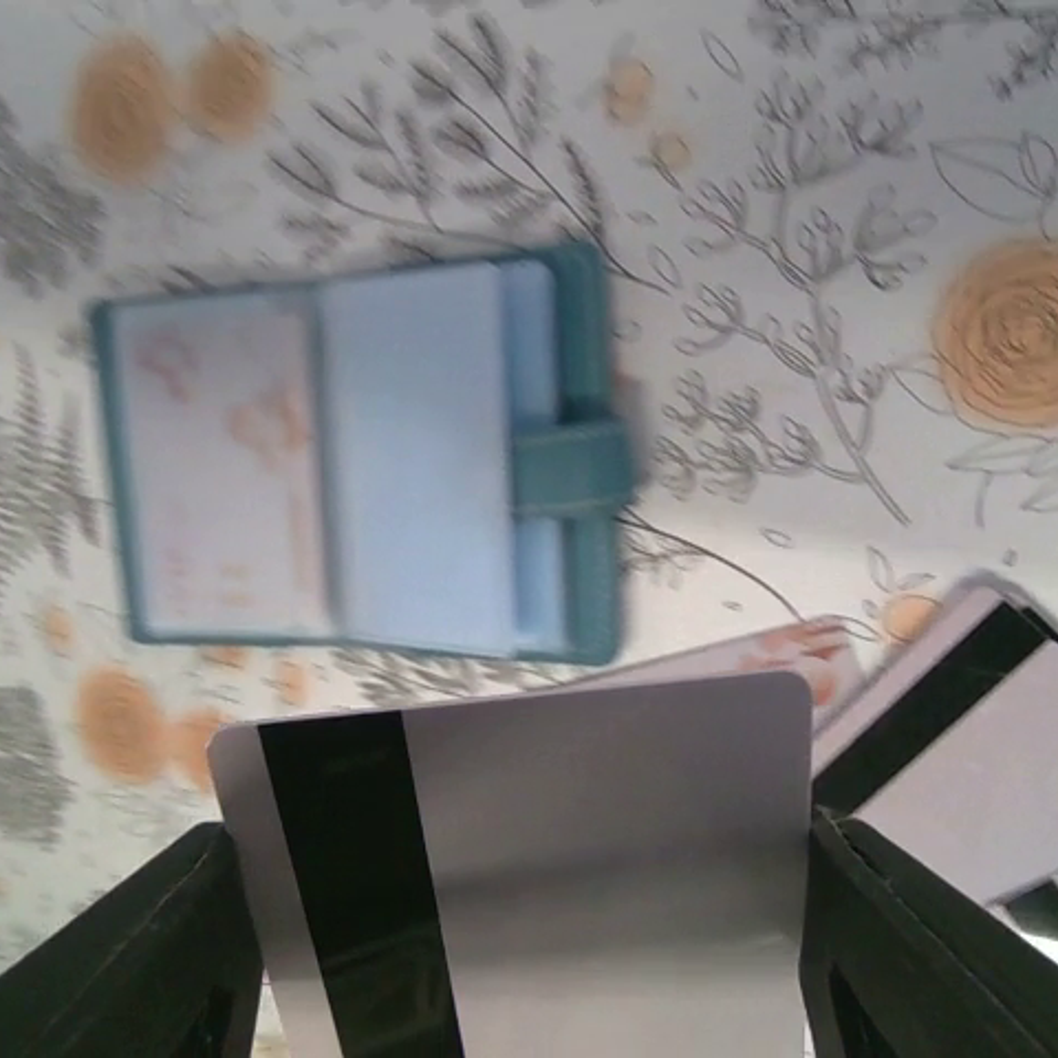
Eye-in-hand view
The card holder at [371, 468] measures 3.9 in across.
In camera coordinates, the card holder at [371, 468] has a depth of 9.8 in.
